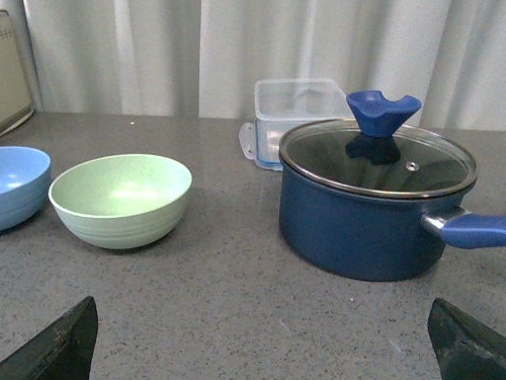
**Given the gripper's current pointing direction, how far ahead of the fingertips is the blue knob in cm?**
About 25.0 centimetres.

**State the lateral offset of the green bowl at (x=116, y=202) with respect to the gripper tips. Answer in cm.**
Looks like 12.4 centimetres left.

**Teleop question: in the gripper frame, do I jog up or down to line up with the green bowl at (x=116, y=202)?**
Move down.

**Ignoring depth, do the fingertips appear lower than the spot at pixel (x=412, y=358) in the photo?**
No.

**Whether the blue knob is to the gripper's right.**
yes

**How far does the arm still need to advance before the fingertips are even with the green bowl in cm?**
About 31.3 centimetres.

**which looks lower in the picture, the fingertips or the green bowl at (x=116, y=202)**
The fingertips are lower in the picture.

